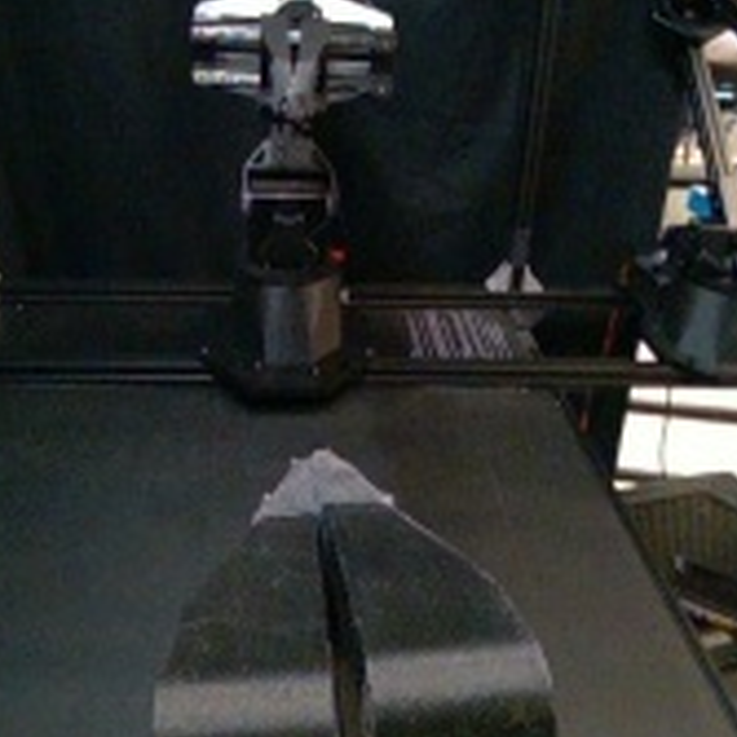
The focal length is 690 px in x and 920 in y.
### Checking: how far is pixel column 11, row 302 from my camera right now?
~906 mm.

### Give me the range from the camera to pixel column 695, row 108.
~902 mm.

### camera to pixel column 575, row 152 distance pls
~971 mm.

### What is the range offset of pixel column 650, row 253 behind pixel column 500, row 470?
~299 mm.

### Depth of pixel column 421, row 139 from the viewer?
~946 mm.

